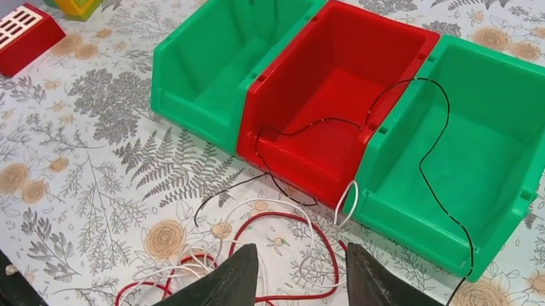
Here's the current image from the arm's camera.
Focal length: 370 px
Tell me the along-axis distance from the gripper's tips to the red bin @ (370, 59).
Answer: about 0.291 m
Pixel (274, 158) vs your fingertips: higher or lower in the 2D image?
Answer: higher
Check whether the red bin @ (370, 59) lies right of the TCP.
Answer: yep
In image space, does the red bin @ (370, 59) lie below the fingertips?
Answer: nope
